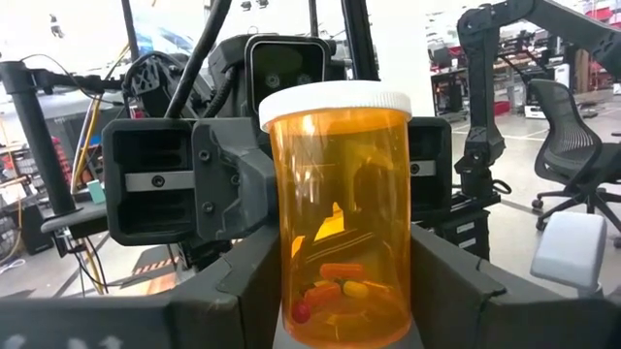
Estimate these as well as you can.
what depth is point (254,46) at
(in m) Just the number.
0.178

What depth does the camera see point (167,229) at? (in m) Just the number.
0.159

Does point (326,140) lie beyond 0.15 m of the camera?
No

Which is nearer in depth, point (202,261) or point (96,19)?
point (202,261)

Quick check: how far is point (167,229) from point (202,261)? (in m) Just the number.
0.430

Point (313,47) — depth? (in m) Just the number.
0.185

